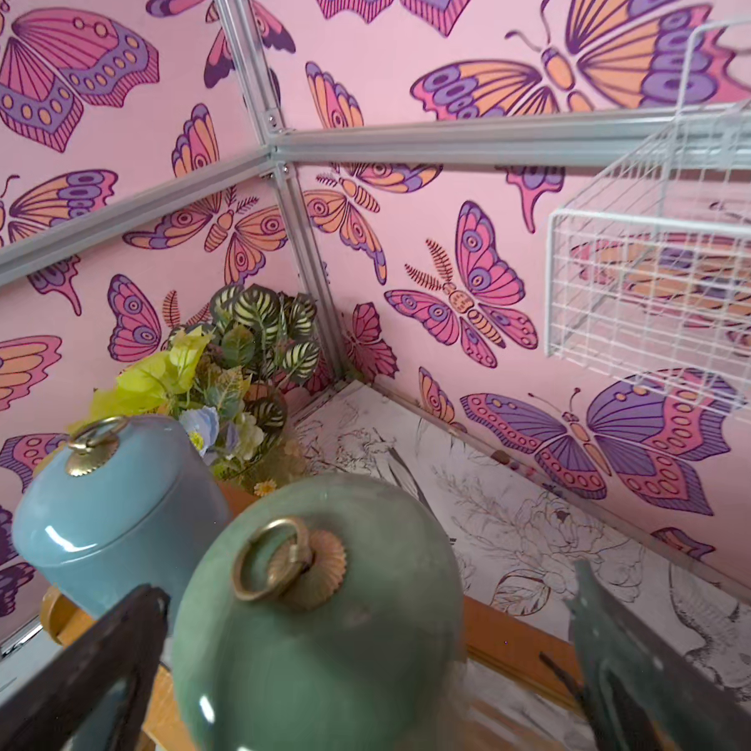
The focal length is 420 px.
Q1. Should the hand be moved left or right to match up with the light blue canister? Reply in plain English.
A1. With the gripper as reference, the light blue canister sits to the left.

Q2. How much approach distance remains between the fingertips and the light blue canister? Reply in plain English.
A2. Ignoring sideways offset, the light blue canister is ahead of the fingertips along the approach axis by 6.0 cm.

